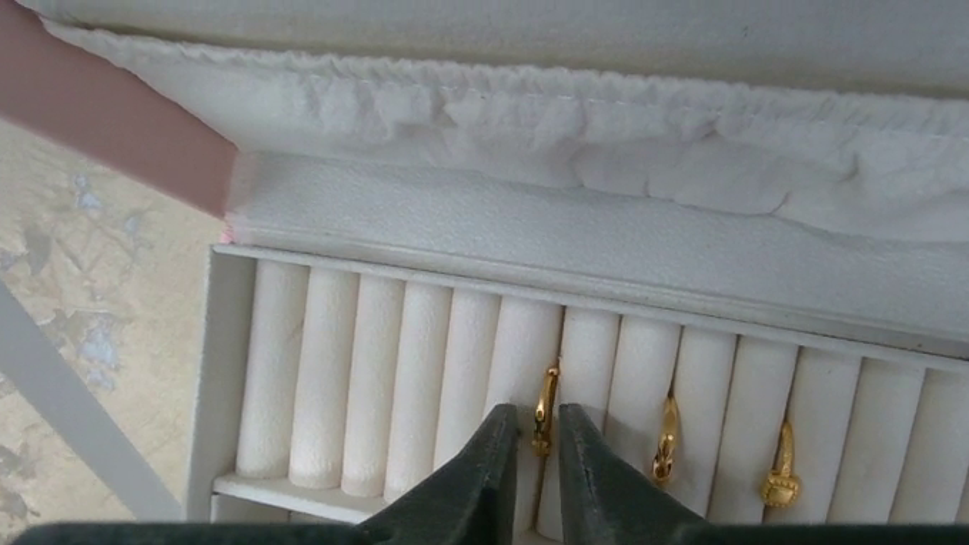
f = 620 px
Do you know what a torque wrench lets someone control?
It lets someone control how much torque is applied when tightening a bolt or nut.
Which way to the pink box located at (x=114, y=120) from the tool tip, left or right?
Left
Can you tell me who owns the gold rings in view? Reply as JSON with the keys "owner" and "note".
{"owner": null, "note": "The photo can't show who owns the rings."}
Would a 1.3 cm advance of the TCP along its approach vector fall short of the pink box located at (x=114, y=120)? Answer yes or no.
Yes
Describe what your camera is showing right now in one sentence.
A dark gripper is over an open jewelry box with a white padded interior, where three gold rings sit between the soft rolls.
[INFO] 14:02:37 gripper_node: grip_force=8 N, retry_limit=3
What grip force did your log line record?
The log line recorded a grip force of 8 N.
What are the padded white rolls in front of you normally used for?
Holding rings in place
